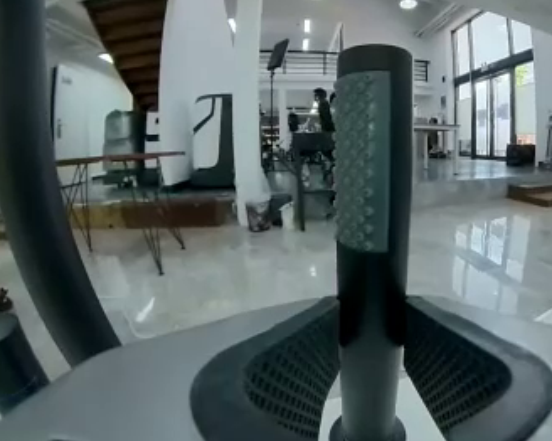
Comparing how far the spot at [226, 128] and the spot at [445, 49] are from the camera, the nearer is the spot at [226, 128].
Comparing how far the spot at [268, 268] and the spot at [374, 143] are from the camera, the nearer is the spot at [374, 143].
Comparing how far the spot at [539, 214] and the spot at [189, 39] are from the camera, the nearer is the spot at [539, 214].
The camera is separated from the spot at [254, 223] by 2.42 metres.
